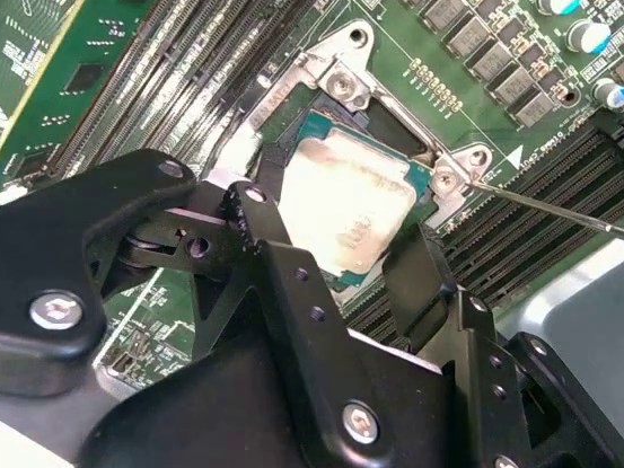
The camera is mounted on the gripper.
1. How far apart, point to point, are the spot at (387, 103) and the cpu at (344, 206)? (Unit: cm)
3.6 cm
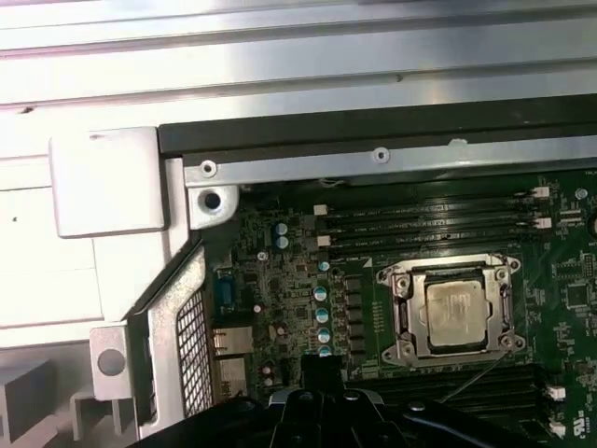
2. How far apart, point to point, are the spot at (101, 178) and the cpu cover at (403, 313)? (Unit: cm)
21.1 cm
